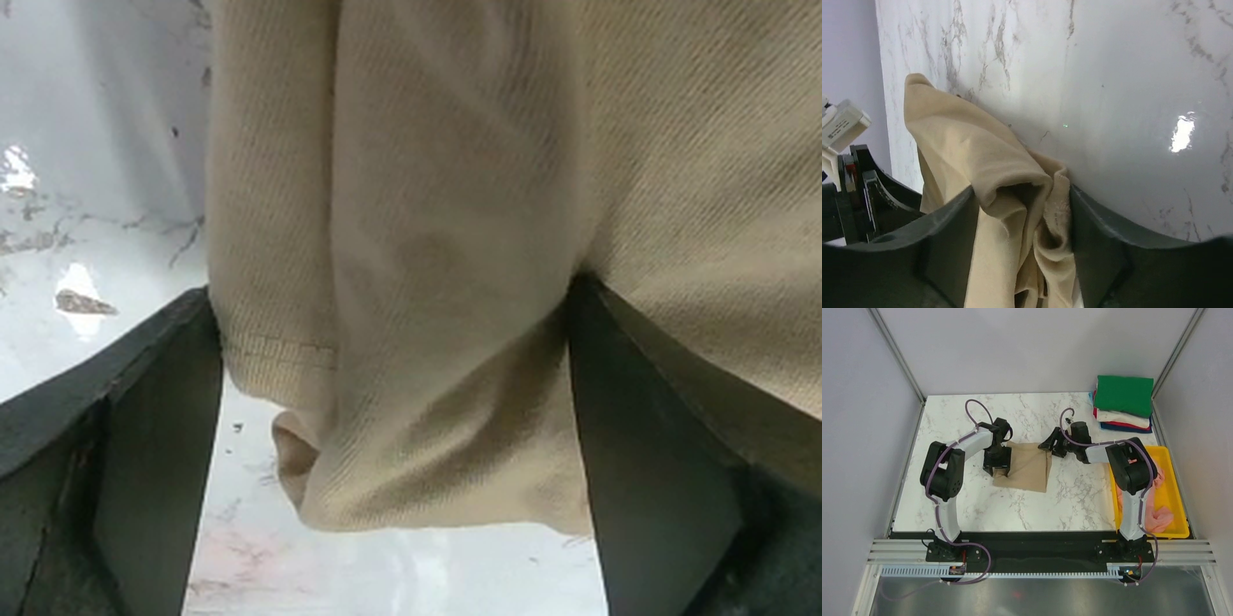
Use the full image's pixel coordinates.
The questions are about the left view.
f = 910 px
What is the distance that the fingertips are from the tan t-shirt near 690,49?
6.3cm in a straight line.
